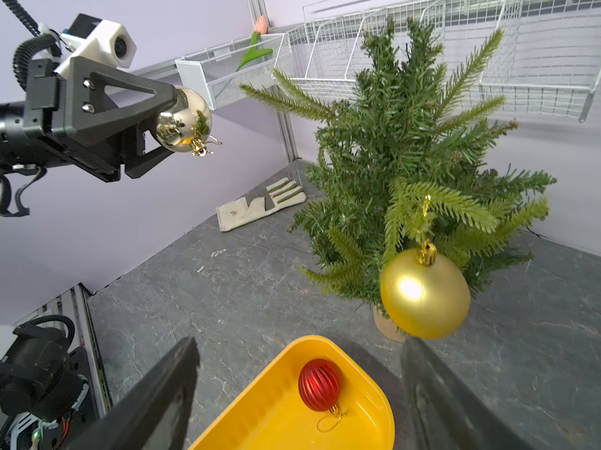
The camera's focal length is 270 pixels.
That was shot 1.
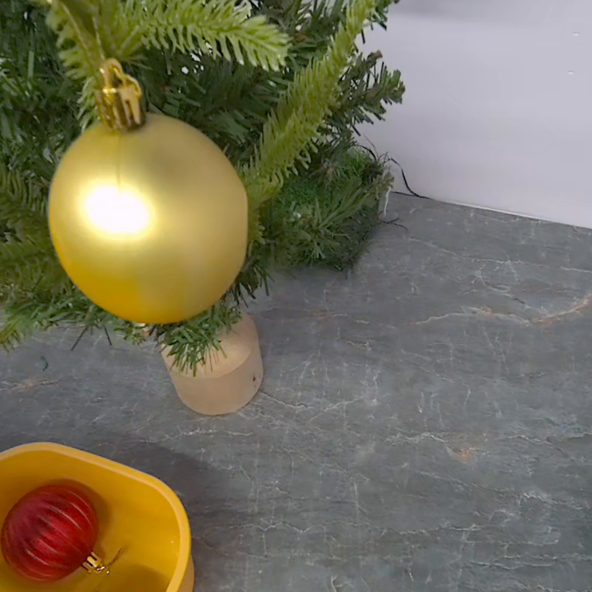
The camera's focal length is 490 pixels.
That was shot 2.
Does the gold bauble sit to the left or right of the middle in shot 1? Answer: right
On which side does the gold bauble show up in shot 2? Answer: left
